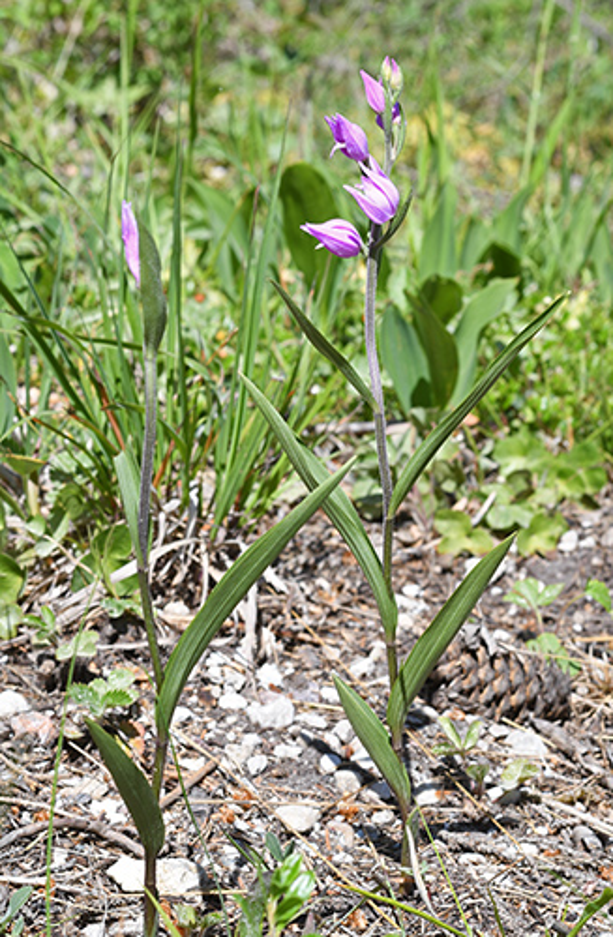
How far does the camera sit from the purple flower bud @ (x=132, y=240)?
33.7 cm
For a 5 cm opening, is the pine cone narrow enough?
Yes
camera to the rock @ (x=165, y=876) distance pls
40.6 cm
